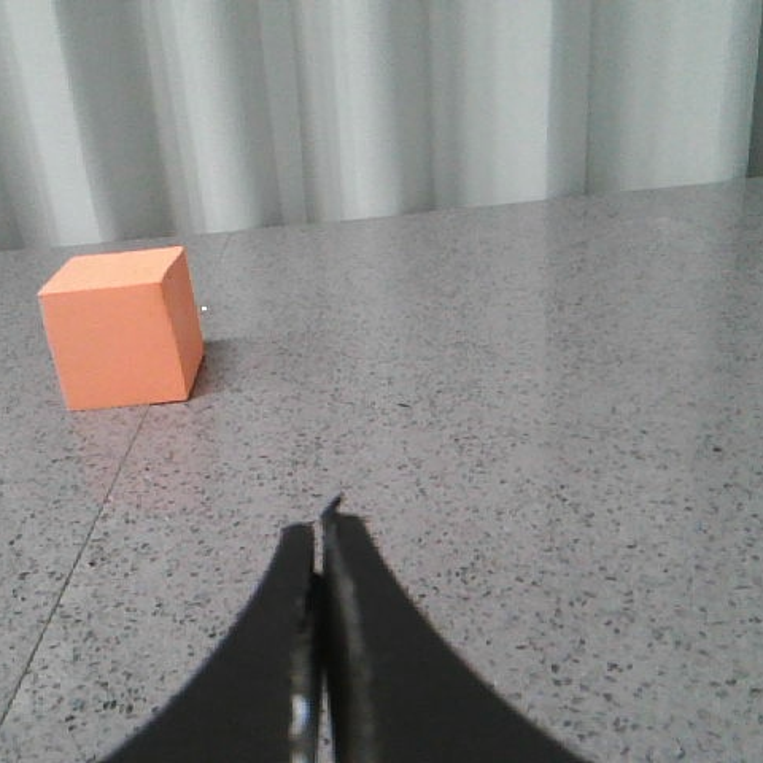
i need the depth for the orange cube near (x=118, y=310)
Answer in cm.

Maybe 36.9 cm.

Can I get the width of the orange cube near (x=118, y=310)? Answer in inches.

3.1 in

